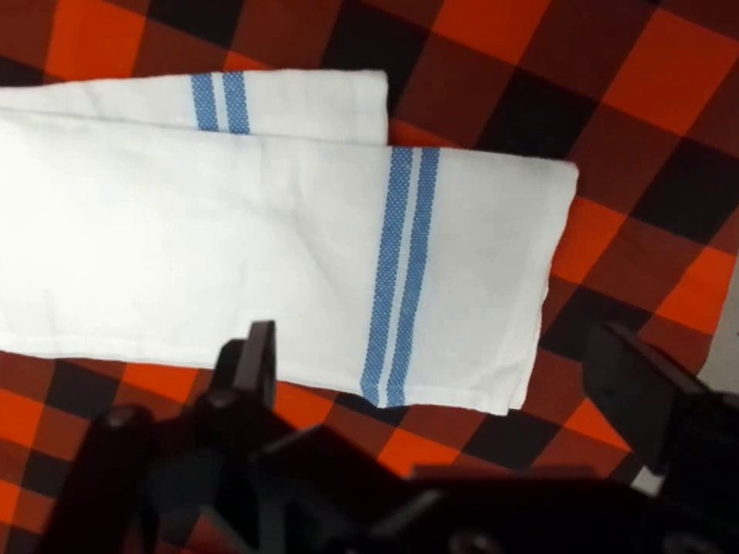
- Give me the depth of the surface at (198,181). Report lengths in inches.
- 10.7 in
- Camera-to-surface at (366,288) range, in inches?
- 11.5 in
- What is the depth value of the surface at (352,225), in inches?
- 11.0 in
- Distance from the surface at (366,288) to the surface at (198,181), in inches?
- 3.9 in
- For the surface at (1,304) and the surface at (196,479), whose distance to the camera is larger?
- the surface at (1,304)
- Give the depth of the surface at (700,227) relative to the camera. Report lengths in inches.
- 11.1 in
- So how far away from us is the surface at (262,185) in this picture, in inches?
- 10.7 in
